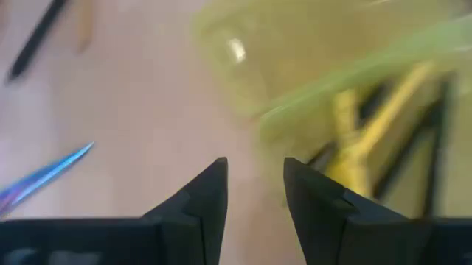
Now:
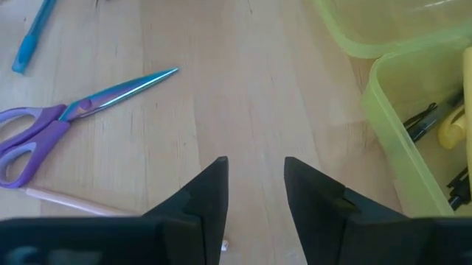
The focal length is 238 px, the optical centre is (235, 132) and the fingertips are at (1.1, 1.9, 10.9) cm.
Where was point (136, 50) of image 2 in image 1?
[53, 129]
